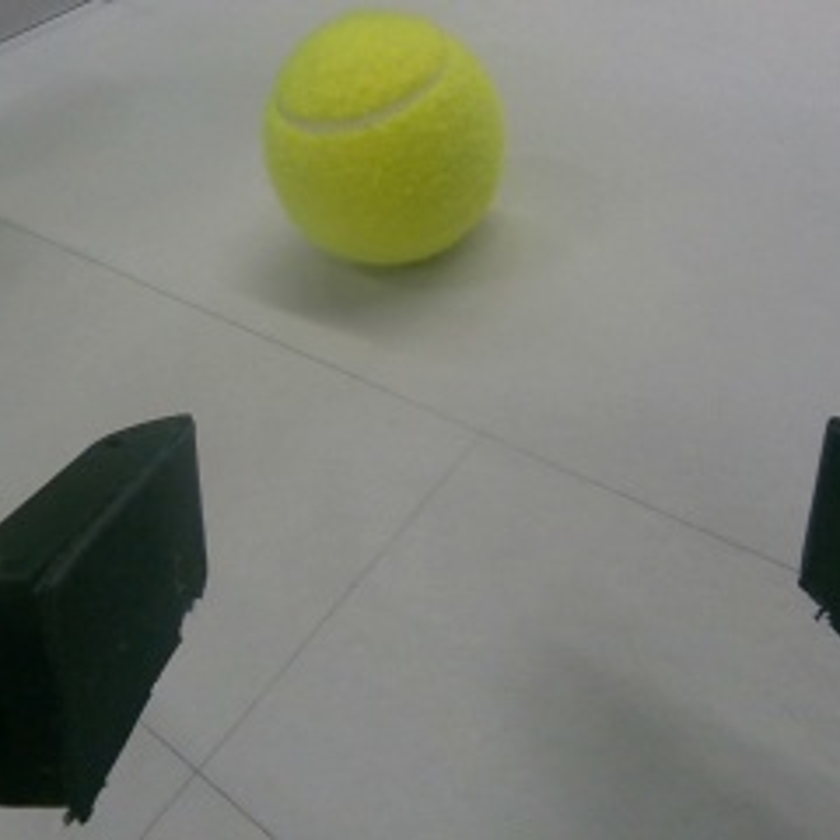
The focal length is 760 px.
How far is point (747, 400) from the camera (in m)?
0.178
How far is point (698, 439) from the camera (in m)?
0.173
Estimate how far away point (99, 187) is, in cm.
29.0
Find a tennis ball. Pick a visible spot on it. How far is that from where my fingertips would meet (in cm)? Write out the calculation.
Where the fingertips would meet: at (492, 463), depth ≈ 11.2 cm
Tennis ball: at (386, 131), depth ≈ 18.4 cm
Ahead = object depth - fingertip depth = 18.4 - 11.2 = 7.2 cm
Right of the fingertips ≈ -2.0 cm
Down from the fingertips ≈ -7.6 cm
Distance = sqrt(ahead^2 + right^2 + down^2) = sqrt(7.2^2 + (-2.0)^2 + (-7.6)^2) = 10.7 cm
